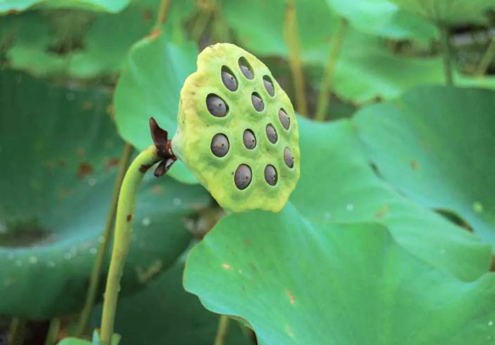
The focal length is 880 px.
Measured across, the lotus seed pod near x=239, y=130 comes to 3.9 inches.
